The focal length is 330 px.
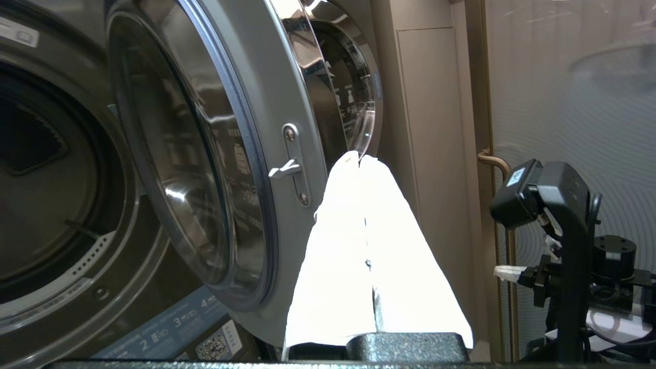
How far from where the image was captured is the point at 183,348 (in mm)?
682

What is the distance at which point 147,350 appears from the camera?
611 millimetres

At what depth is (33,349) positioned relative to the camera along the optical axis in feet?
1.702

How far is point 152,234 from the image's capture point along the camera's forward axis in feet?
2.060

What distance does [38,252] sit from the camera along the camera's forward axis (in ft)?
1.710

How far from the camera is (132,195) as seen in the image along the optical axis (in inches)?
23.80
